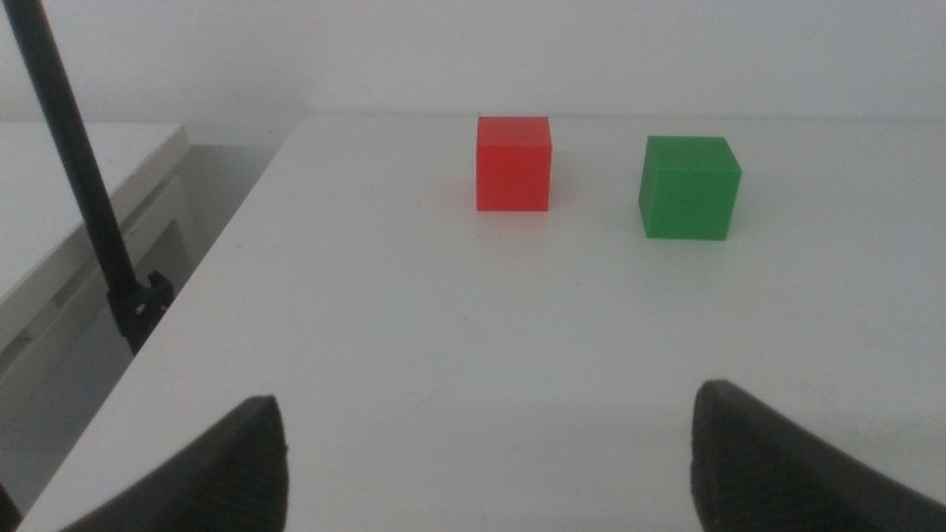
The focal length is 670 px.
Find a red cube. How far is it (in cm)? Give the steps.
Location: (515, 163)
Edges: (514, 117), (514, 210)
Apparent size = 210 − 117 = 93 px
Actual size ≈ 6.8 cm
Distance from the camera = focal length × actual size ÷ apparent size = 670 × 6.8 ÷ 93 = 49.0 cm
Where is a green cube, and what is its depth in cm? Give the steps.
Location: (691, 186)
Edges: (688, 238), (692, 136)
Apparent size = √((692 − 688)² + (238 − 136)²) = 102 px
Actual size ≈ 6.9 cm
Distance from the camera = focal length × actual size ÷ apparent size = 670 × 6.9 ÷ 102 = 45.3 cm
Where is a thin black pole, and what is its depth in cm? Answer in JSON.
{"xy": [82, 192], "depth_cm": 42.7}
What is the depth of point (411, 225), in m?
0.47
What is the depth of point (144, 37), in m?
0.59
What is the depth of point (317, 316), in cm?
38.5
